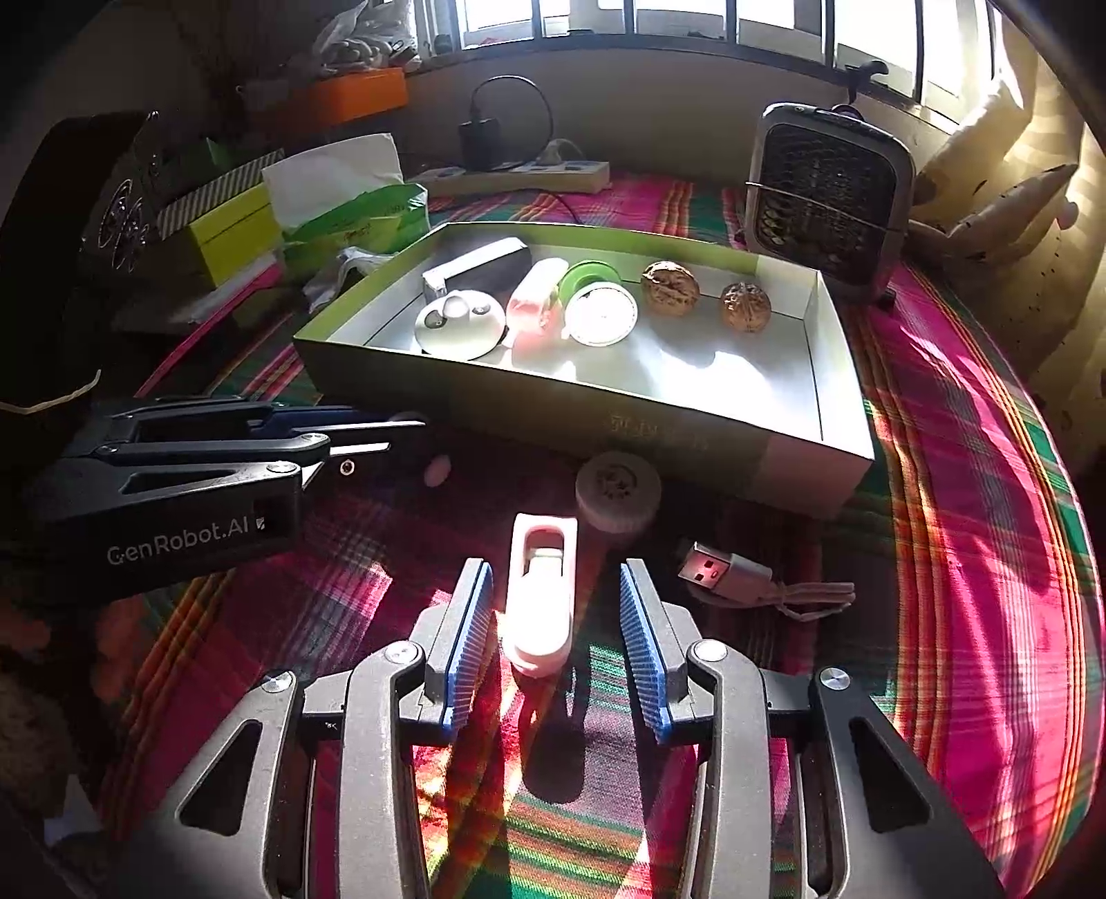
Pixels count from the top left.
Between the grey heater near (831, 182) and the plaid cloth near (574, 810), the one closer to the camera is the plaid cloth.
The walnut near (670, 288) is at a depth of 20.0cm.
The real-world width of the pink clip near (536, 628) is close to 1.7cm.
